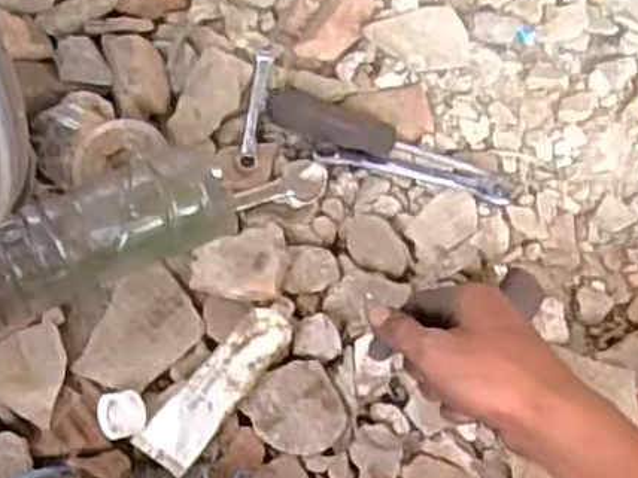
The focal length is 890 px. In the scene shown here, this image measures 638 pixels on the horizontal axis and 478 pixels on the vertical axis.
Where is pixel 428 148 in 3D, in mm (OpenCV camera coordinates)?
(78, -65, 657)

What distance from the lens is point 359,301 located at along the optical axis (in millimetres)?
590

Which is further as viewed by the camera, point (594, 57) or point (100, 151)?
point (594, 57)

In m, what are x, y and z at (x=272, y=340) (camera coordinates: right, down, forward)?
(-0.029, 0.062, 0.543)

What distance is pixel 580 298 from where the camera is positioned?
0.623 m

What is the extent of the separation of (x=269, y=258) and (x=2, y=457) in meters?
0.204

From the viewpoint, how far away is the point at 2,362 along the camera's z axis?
0.529 m

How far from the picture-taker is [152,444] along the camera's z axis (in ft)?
1.712

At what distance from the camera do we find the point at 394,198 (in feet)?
2.082

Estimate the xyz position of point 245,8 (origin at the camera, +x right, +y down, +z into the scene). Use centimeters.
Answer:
(-5.7, -17.5, 68.8)

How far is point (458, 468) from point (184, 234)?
0.736ft

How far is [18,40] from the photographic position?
2.099ft

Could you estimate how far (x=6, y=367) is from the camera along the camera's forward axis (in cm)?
52.7

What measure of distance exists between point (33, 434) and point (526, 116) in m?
0.417

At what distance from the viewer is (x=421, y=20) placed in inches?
27.47

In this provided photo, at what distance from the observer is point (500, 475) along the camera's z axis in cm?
55.0

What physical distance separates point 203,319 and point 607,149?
1.050 ft

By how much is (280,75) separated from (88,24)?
0.145 meters

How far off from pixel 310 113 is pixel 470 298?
0.198m
